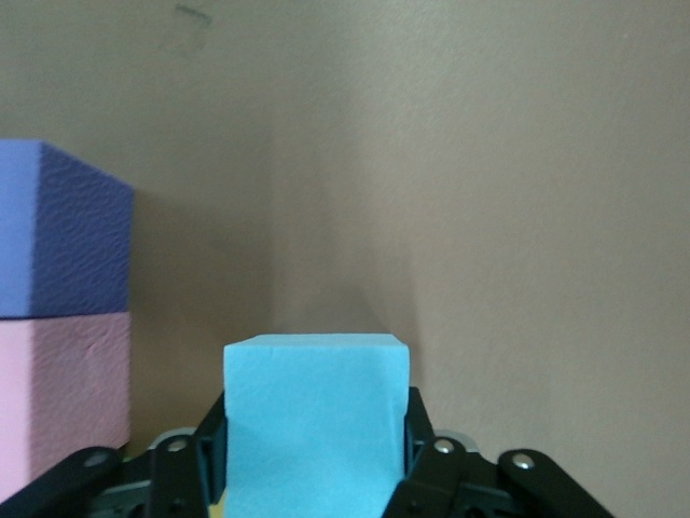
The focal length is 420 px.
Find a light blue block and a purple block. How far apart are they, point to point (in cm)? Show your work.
Light blue block: at (317, 401), depth ≈ 13.3 cm
Purple block: at (66, 210), depth ≈ 15.2 cm
Offset in the image plane ≈ 11.3 cm
Depth offset = 15.2 − 13.3 = 1.9 cm
Straight-line distance = √(offset in the image plane² + depth offset²) = √(11.3² + 1.9²) = 11.5 cm
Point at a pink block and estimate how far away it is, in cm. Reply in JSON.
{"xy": [63, 366], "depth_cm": 15.0}
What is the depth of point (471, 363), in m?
0.187
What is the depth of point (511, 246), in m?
0.191
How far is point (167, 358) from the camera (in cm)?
19.1
